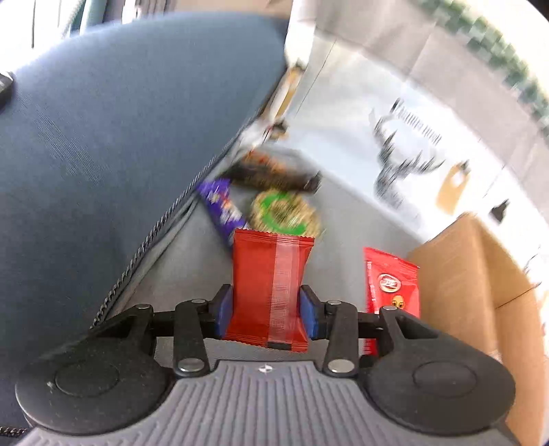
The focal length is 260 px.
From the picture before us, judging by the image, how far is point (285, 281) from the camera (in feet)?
0.480

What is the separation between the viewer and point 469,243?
236 millimetres

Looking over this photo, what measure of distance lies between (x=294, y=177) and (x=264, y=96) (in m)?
0.142

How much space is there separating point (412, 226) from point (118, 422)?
485 mm

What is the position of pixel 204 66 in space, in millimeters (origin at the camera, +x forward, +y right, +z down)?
(182, -54, -141)

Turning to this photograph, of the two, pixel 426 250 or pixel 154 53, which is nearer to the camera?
pixel 154 53

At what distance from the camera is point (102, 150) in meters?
0.107

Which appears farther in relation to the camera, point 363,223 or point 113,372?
point 363,223

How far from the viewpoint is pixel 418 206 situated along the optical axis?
1.499 feet

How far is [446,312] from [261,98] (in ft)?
1.191

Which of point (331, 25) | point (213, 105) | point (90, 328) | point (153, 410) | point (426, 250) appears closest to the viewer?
point (153, 410)

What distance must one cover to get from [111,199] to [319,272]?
9.06 inches

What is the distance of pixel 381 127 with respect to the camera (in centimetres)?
43.7

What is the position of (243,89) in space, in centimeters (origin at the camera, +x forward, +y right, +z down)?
(25.0, -2.6, -15.4)

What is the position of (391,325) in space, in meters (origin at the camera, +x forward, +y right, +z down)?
(0.078, 0.044, 0.034)

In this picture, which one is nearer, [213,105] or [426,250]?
[213,105]

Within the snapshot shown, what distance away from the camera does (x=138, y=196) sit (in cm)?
14.5

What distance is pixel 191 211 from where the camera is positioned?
0.875 feet

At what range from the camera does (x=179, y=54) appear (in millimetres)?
161

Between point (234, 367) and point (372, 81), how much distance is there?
20.57 inches

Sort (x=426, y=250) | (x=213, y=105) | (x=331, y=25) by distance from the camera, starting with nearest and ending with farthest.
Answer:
(x=213, y=105) < (x=426, y=250) < (x=331, y=25)

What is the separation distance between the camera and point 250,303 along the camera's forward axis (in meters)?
0.145
